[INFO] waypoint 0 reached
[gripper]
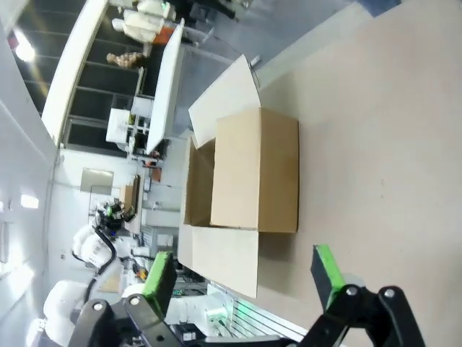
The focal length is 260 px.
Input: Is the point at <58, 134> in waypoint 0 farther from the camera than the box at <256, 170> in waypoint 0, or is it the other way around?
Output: point at <58, 134> in waypoint 0
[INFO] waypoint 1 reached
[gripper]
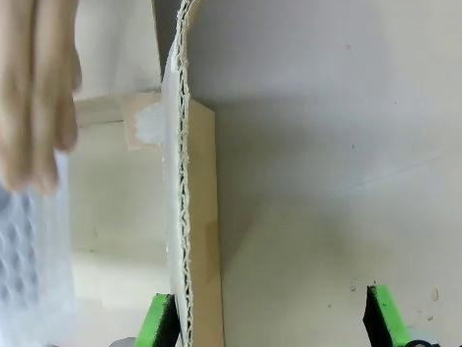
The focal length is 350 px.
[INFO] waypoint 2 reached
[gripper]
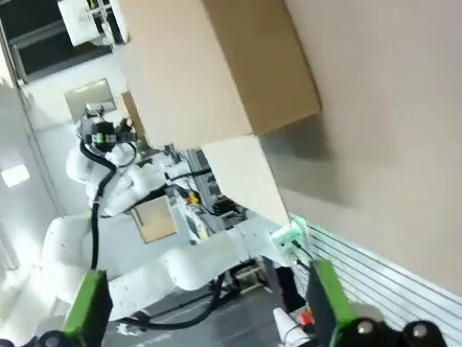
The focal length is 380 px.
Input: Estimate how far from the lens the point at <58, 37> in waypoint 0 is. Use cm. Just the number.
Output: 453.8
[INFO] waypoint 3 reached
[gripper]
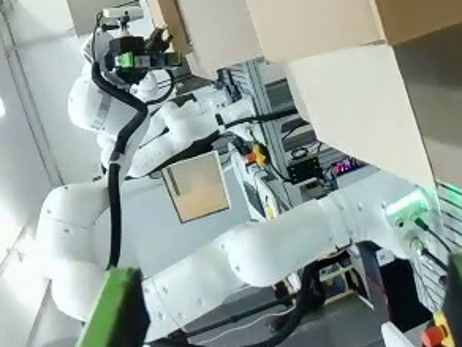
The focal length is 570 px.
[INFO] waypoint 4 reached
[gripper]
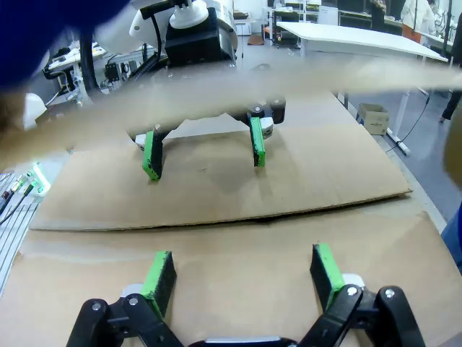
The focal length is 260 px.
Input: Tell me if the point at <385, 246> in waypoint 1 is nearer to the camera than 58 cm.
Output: Yep
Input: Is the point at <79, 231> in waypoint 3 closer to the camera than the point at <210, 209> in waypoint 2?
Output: Yep
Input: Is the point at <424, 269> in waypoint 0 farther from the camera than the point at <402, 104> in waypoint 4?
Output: Nope
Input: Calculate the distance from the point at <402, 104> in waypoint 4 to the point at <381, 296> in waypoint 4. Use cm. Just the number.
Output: 230.0
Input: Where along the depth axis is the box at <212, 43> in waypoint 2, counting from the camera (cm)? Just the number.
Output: 41.6
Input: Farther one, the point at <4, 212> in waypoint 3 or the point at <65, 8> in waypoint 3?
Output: point at <65, 8> in waypoint 3
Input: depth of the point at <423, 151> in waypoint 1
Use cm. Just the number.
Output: 26.3
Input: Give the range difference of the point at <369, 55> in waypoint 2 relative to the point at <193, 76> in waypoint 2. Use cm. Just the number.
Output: -13.8
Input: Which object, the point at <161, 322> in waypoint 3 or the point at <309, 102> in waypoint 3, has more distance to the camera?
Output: point at <161, 322> in waypoint 3
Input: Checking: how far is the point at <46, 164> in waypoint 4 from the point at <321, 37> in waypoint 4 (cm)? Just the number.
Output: 132.3
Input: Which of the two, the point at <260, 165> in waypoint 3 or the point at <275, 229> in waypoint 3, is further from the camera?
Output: point at <260, 165> in waypoint 3
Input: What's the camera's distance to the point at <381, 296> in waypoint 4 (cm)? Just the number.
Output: 8.6
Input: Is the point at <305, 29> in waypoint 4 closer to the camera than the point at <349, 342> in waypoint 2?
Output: Nope
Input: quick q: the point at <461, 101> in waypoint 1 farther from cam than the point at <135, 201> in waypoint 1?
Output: Nope
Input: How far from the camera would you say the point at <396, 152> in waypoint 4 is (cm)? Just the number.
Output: 181.8
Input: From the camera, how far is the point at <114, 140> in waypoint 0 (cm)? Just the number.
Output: 495.5
